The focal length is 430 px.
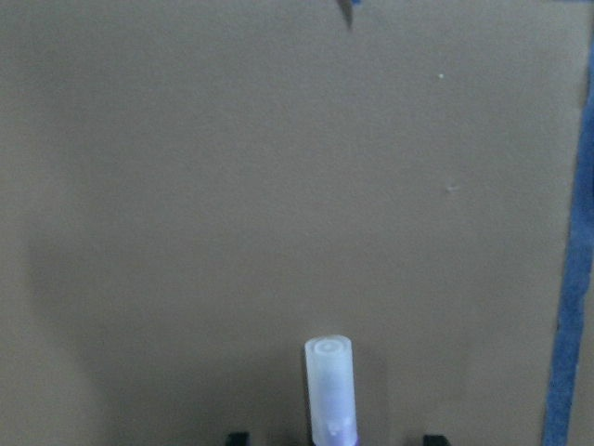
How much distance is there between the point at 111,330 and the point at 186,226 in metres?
0.046

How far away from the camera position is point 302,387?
0.508 feet

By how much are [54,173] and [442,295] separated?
137mm

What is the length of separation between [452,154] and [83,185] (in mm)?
122

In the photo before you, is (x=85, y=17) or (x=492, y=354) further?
(x=492, y=354)

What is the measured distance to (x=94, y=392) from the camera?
154 mm

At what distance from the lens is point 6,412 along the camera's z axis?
154 millimetres

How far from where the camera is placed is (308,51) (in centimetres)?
13.6

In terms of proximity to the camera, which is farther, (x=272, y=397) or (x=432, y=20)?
(x=272, y=397)

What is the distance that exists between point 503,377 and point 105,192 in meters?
0.154

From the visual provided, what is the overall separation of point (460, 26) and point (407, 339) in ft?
0.347

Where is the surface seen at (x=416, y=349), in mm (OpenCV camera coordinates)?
(42, 46, 153)

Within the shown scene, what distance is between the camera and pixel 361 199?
144 millimetres

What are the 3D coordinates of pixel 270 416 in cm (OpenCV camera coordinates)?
(-1.0, 7.1, 15.7)

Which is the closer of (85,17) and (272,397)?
(85,17)

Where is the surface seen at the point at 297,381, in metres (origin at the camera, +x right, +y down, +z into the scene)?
(0.000, 0.057, 0.154)

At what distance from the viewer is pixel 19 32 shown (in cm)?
13.4

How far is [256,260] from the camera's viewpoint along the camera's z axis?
14.7 cm

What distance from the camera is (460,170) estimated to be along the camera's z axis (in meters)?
0.143

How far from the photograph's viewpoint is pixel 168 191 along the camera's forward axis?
142mm

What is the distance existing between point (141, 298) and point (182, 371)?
0.030 m
